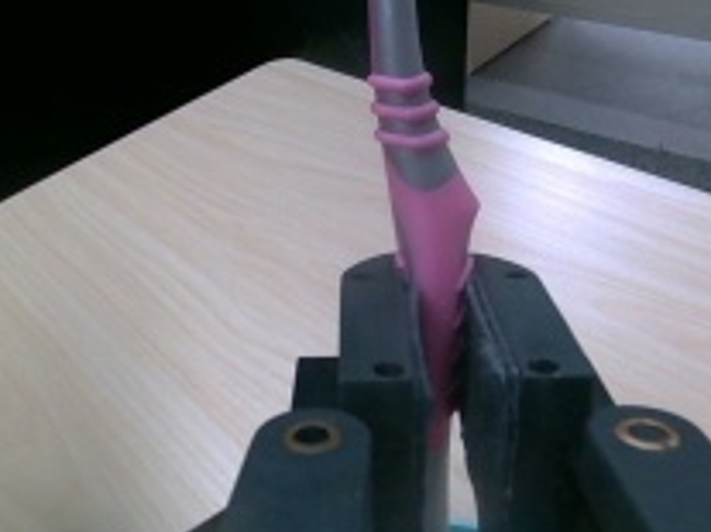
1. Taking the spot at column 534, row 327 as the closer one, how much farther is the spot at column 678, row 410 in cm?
22.6 cm
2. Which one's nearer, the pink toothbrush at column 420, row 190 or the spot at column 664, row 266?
the pink toothbrush at column 420, row 190
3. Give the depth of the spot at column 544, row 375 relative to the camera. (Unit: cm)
7.5 cm
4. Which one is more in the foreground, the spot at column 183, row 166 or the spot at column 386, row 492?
the spot at column 386, row 492
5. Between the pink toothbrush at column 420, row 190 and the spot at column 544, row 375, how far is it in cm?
3.1 cm
